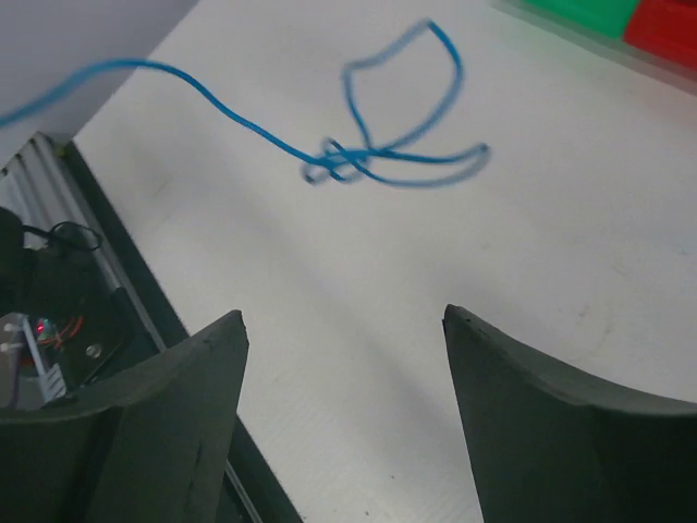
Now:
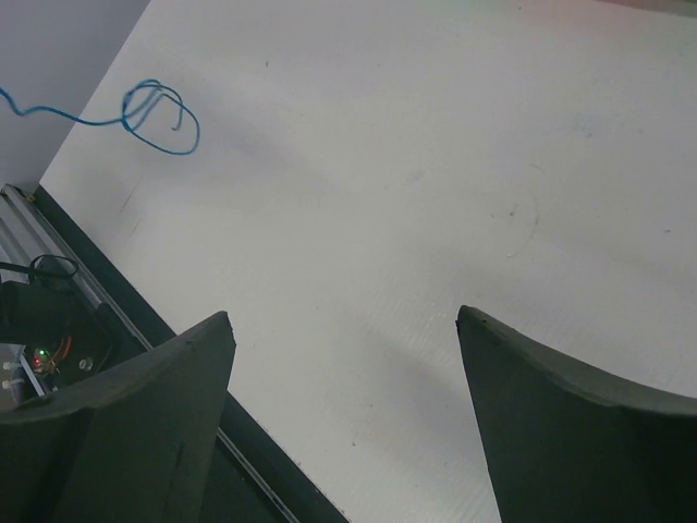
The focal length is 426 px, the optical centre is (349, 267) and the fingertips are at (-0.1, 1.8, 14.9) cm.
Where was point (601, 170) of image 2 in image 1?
[691, 295]
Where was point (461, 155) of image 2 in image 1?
[537, 237]
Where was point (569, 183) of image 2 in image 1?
[651, 299]
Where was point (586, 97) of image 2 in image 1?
[689, 212]
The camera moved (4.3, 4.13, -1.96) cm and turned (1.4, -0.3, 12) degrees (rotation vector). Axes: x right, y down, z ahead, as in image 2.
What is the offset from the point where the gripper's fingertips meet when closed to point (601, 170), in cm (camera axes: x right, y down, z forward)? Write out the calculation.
Match in image 1: (691, 295)
Lens distortion: small
With the camera's turn undone = (691, 295) rotated by (-1.4, 0.3, -12) degrees = (694, 233)
Disparity in x = 694 − 601 = 93 px
Pixels from centre = 694 − 349 = 345 px
Depth = (focal length × move right − pixels from centre × move ahead) / disparity = (426 × 4.3 − 345 × (-1.96)) / 93 = (1831.8 − (-676.2)) / 93 = 2508 / 93 = 27.0 cm
Right of the camera = (x − centre x) × depth / focal length = (601 − 349) × 27.0 / 426 = 16.0 cm
Down from the camera = (y − centre y) × depth / focal length = (170 − 267) × 27.0 / 426 = -6.1 cm
Offset = (right, down, depth) − fingertips = (16.0, -6.1, 27.0) − (-0.1, 1.8, 14.9) = (16.1, -7.9, 12.1) cm
Between the fingers? no
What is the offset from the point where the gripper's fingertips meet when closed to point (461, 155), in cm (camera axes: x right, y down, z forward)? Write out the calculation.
Match in image 1: (537, 237)
Lens distortion: small
With the camera's turn undone = (537, 237) rotated by (-1.4, 0.3, -12) degrees = (530, 209)
Disparity in x = 530 − 461 = 69 px
Pixels from centre = 530 − 349 = 181 px
Depth = (focal length × move right − pixels from centre × move ahead) / disparity = (426 × 4.3 − 181 × (-1.96)) / 69 = (1831.8 − (-354.76)) / 69 = 2186.56 / 69 = 31.7 cm
Right of the camera = (x − centre x) × depth / focal length = (461 − 349) × 31.7 / 426 = 8.3 cm
Down from the camera = (y − centre y) × depth / focal length = (155 − 267) × 31.7 / 426 = -8.3 cm
Offset = (right, down, depth) − fingertips = (8.3, -8.3, 31.7) − (-0.1, 1.8, 14.9) = (8.4, -10.1, 16.8) cm
Between the fingers? no
